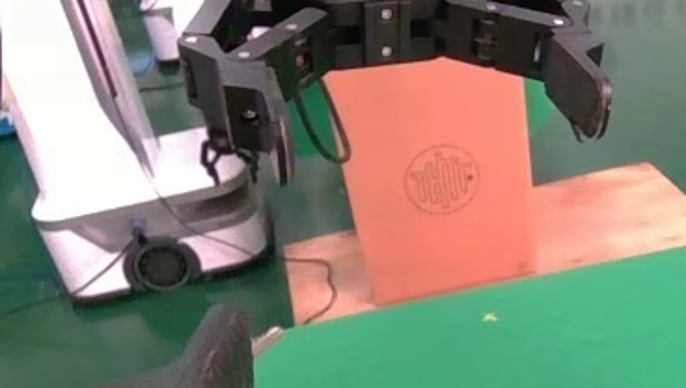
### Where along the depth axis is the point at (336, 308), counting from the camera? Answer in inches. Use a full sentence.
From the lens, the point at (336, 308) is about 69.2 inches away.

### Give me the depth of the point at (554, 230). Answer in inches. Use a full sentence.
Seen from the camera, the point at (554, 230) lies at a depth of 66.0 inches.

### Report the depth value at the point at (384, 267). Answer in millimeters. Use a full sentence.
The point at (384, 267) lies at roughly 1641 millimeters from the camera.

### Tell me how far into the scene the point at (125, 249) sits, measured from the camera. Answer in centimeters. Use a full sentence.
The point at (125, 249) appears at a camera distance of 182.2 centimeters.

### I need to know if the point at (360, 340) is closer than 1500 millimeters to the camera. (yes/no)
Yes.

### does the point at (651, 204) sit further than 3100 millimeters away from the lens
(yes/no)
No.

